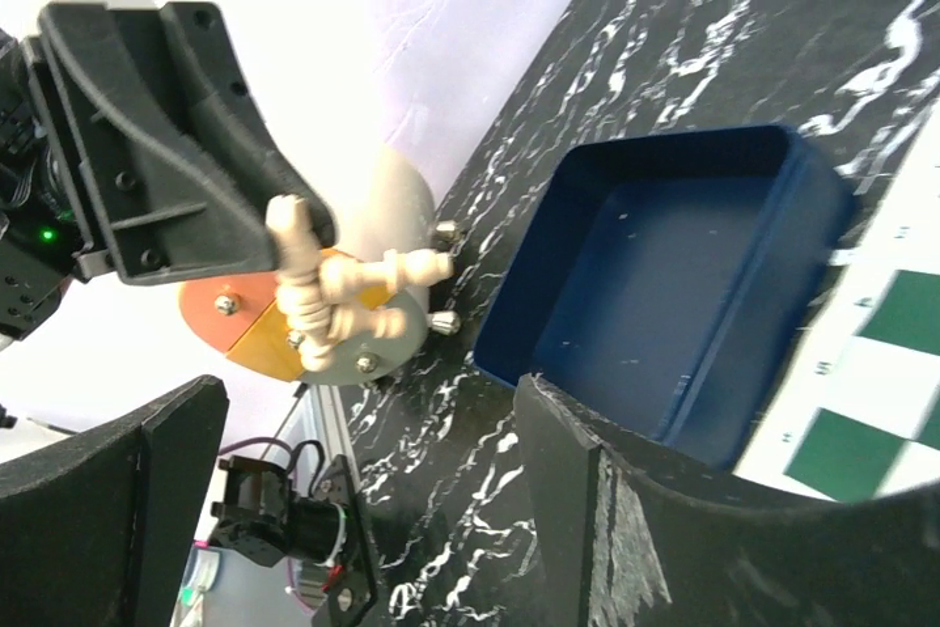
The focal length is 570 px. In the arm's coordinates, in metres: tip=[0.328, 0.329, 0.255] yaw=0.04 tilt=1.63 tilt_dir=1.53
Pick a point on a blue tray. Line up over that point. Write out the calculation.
Blue tray: at (663, 280)
Where the gripper would land: (817, 575)
Error right in the picture ≈ 0.004 m
Error up in the picture ≈ 0.190 m
Picture right, in the arm's axes = (cos(yaw), sin(yaw)) = (cos(0.04), sin(0.04)) = (0.999, 0.040)
Picture up, in the arm's axes = (-sin(yaw), cos(yaw)) = (-0.040, 0.999)
Move = error right × picture right + error up × picture up = 0.004 × (0.999, 0.040) + 0.190 × (-0.040, 0.999) = (-0.004, 0.190) m
New position = tip + move = (0.328, 0.329) + (-0.004, 0.190) = (0.324, 0.519) m
Distance to move = √((-0.004)² + 0.190²) = 0.190 m
Lined up already (within 0.02 m)? 0.190 ≥ 0.02, so no
